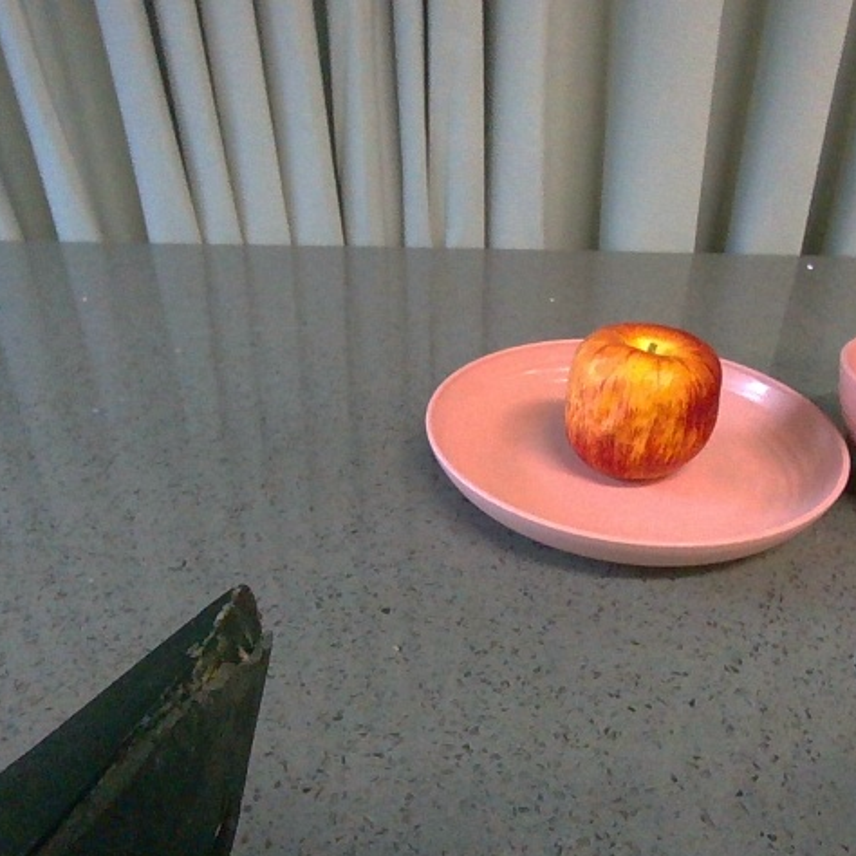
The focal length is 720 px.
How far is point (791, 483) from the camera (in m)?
0.329
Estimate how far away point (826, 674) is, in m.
0.238
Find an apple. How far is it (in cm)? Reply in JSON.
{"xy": [643, 383], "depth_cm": 29.7}
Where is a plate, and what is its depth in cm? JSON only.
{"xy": [772, 468], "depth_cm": 34.3}
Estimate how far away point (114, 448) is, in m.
0.366
